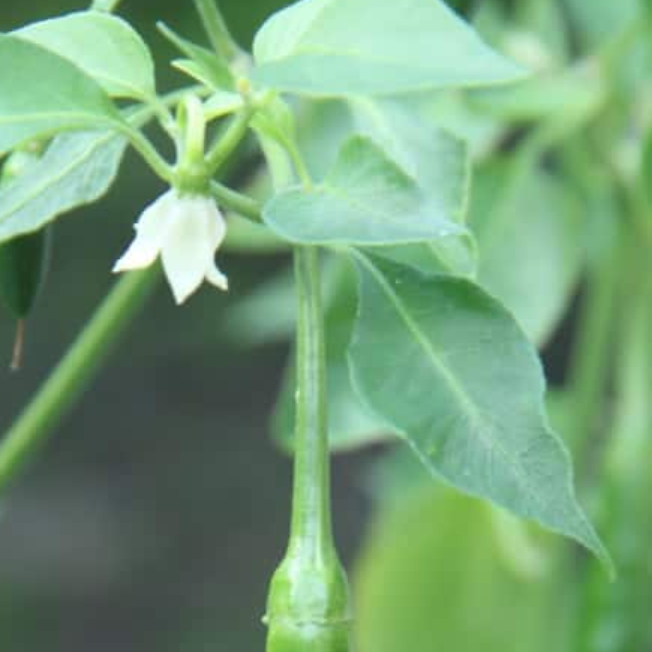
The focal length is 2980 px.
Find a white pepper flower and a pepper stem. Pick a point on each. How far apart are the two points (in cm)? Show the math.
White pepper flower: at (179, 242), depth ~ 39.8 cm
Pepper stem: at (311, 424), depth ~ 38.9 cm
Difference across the image ~ 3.0 cm
Depth difference = 39.8 - 38.9 = 0.9 cm
Straight-line distance = sqrt(difference across the image**2 + depth difference**2) = sqrt(3.0**2 + 0.9**2) = 3.1 cm
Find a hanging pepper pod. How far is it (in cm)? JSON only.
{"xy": [20, 263], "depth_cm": 43.3}
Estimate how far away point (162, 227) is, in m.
0.398
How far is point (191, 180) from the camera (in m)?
0.390
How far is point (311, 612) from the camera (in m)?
0.388
